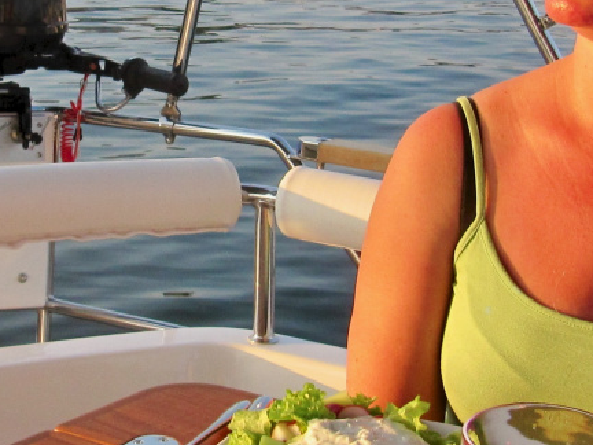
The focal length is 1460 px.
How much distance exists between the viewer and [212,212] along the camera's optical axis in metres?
1.98

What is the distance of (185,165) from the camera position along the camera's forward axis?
6.41 ft

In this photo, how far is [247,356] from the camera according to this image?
2.26 metres

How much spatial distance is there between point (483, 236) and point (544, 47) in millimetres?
844

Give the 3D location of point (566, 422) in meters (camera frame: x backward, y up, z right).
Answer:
(-1.12, -0.15, 0.20)

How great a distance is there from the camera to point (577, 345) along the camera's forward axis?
1559 mm

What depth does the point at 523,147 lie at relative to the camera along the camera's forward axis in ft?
5.55

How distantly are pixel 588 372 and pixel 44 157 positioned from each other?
173cm

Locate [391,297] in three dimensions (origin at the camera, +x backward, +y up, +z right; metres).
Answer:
(-1.71, -0.08, 0.11)

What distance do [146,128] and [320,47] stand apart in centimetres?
909

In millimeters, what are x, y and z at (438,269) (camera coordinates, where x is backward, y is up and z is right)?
(-1694, -53, 161)

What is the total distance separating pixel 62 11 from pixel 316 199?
126 cm

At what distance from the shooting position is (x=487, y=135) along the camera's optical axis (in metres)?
1.72

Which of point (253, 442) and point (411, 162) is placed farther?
point (411, 162)

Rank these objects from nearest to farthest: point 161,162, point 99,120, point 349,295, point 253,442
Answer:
point 253,442, point 161,162, point 99,120, point 349,295

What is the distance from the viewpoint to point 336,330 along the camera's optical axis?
256 inches

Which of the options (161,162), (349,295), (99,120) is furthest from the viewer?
(349,295)

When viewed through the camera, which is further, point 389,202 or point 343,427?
point 389,202

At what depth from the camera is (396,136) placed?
912cm

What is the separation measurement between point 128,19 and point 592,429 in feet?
38.5

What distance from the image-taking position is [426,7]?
44.9 ft

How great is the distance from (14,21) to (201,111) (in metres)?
6.62
